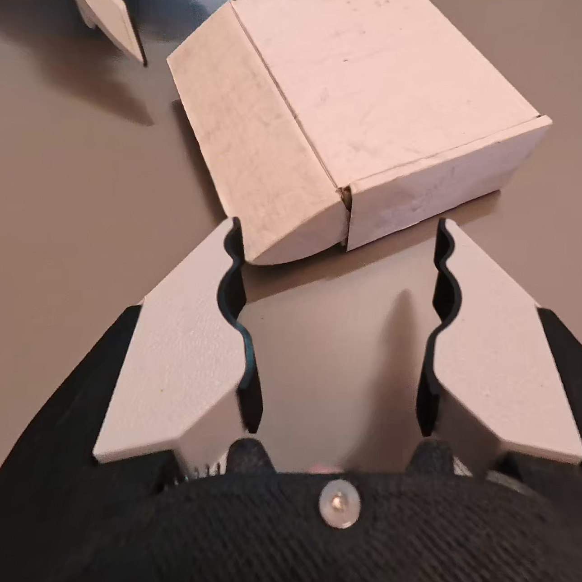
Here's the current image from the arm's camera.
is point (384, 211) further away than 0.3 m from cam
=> no
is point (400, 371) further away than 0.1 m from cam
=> yes
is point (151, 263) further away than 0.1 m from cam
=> yes
